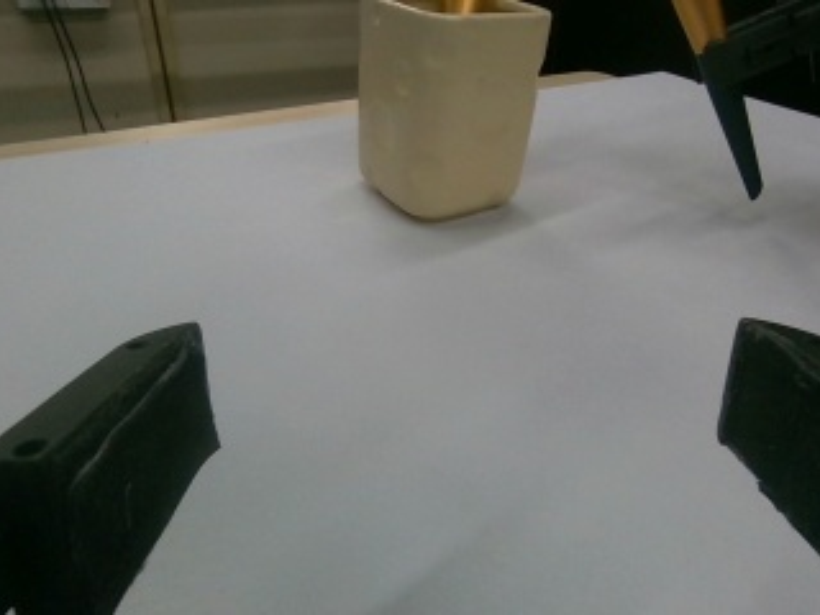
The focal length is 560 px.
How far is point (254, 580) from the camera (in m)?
0.150
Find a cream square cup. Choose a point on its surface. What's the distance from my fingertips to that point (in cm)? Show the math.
Where the fingertips would meet: at (458, 344), depth ≈ 11.4 cm
Cream square cup: at (449, 67), depth ≈ 26.3 cm
Forward = object depth - fingertip depth = 26.3 - 11.4 = 14.9 cm
Right of the fingertips ≈ 0.9 cm
Down from the fingertips ≈ -12.1 cm
Distance = √(forward² + right² + down²) = √(14.9² + 0.9² + (-12.1)²) = 19.2 cm
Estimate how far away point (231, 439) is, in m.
0.188
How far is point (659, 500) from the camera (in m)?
0.180
